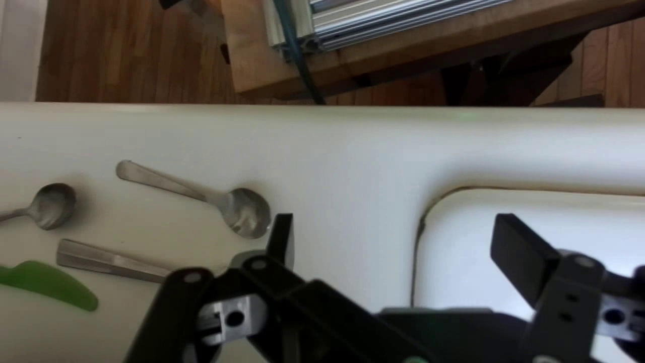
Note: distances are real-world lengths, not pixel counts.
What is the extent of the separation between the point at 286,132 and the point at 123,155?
0.13m

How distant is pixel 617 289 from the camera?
112 mm

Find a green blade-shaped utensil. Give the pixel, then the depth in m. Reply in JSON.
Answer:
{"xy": [51, 287], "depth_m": 0.276}

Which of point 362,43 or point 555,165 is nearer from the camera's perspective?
point 555,165

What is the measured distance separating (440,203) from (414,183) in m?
0.02

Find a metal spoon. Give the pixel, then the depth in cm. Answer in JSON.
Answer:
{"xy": [221, 201], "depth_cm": 24.6}

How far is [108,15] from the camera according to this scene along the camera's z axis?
5.030ft

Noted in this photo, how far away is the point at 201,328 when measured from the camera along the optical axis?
0.09 m

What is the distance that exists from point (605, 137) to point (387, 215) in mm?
119

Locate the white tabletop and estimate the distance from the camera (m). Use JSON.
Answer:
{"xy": [347, 152], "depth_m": 0.228}

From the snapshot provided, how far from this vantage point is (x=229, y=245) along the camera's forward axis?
243 mm

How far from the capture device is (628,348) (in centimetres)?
11.3

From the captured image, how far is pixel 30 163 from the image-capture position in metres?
0.29

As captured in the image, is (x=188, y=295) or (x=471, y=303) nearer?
(x=188, y=295)

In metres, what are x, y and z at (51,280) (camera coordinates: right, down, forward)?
(-0.204, 0.072, 0.277)

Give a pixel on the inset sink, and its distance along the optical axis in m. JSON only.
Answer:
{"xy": [579, 201], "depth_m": 0.184}

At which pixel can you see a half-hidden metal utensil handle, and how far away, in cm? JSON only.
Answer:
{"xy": [111, 263], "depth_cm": 26.4}

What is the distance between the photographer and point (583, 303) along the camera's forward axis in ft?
0.29

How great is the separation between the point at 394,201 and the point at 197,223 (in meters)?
0.13

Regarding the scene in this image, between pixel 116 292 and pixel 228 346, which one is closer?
pixel 228 346

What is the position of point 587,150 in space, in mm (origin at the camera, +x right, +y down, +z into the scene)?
(138, -17, 194)

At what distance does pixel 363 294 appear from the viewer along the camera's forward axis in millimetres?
218
